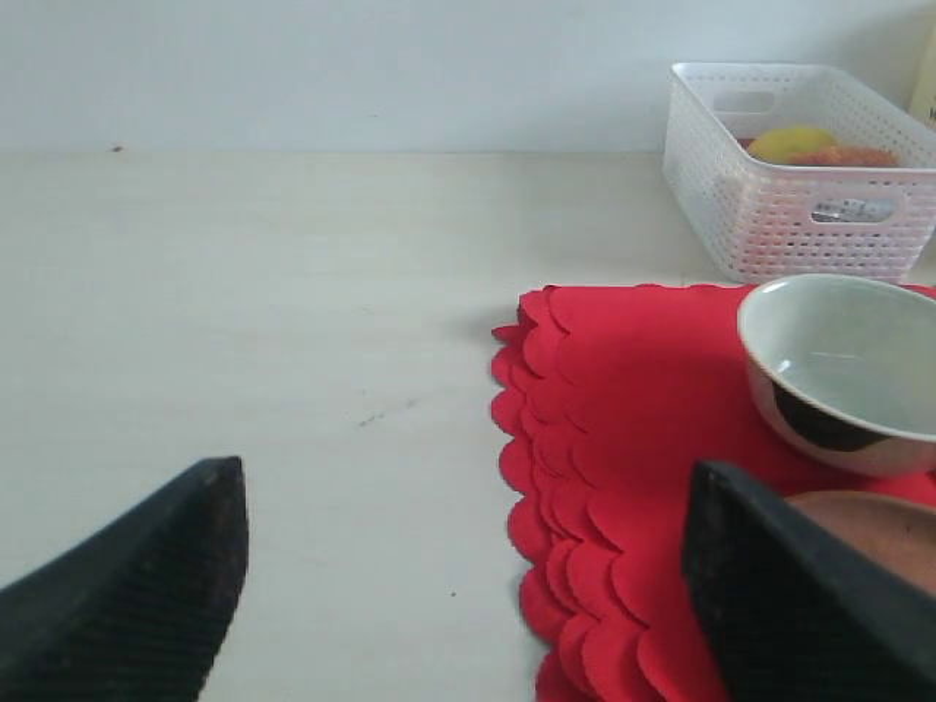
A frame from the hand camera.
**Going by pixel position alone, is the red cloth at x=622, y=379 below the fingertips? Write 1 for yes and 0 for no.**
0.

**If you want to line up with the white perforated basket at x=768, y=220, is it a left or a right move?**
Confirmed: right.

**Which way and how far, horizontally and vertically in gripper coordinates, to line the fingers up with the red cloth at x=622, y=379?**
You'd move 8.0 cm to the right and 9.0 cm down.

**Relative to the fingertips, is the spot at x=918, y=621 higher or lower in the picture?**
The spot at x=918, y=621 is lower in the picture.

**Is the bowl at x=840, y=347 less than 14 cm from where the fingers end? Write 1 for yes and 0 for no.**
0

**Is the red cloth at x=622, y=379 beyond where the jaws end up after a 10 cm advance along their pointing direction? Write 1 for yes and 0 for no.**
1

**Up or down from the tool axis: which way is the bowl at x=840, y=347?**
For pointing at the bowl at x=840, y=347, the required vertical shift in the end effector's frame is down.

